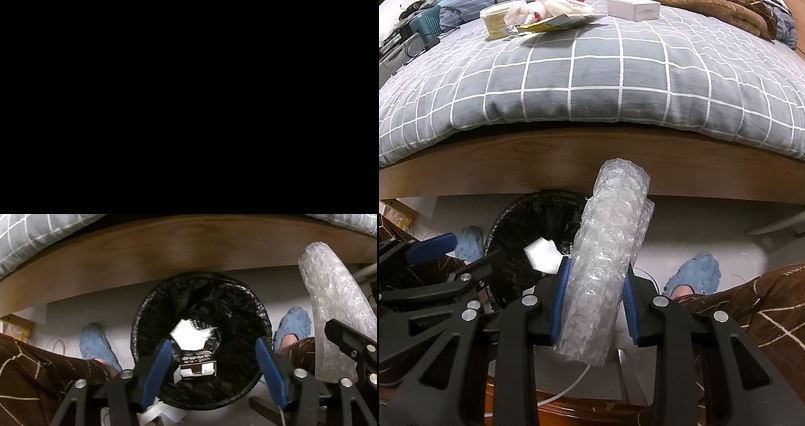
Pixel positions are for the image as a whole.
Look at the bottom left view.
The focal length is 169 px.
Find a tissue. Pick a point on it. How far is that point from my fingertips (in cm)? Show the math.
Where the fingertips would meet: at (212, 344), depth ≈ 13.1 cm
Tissue: at (191, 336), depth ≈ 48.4 cm
Forward = object depth - fingertip depth = 48.4 - 13.1 = 35.3 cm
Right of the fingertips ≈ -6.1 cm
Down from the fingertips ≈ 7.0 cm
Total distance = √(forward² + right² + down²) = √(35.3² + (-6.1)² + 7.0²) = 36.5 cm
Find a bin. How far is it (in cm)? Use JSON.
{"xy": [149, 317], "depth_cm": 33.6}
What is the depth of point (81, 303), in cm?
53.0
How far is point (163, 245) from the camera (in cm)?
23.7
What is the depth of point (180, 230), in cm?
21.5
